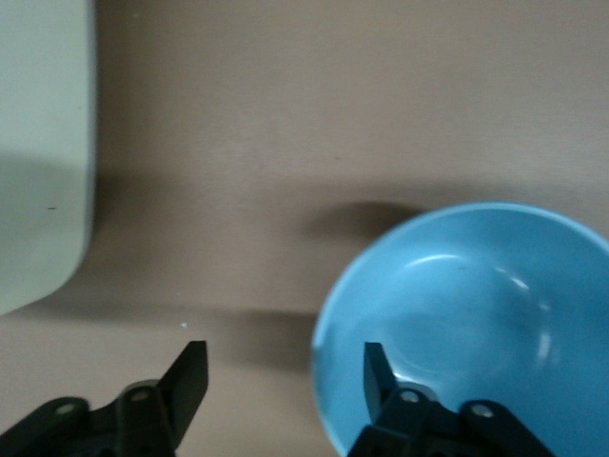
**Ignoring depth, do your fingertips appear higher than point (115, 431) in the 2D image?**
Yes.

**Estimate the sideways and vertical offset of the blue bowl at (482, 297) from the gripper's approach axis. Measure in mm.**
It's 99 mm right and 27 mm up in the gripper's frame.

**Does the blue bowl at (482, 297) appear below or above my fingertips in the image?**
In the image, the blue bowl at (482, 297) is above the fingertips.

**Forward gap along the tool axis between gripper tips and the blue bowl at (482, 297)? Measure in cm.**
Approx. 2.4 cm.

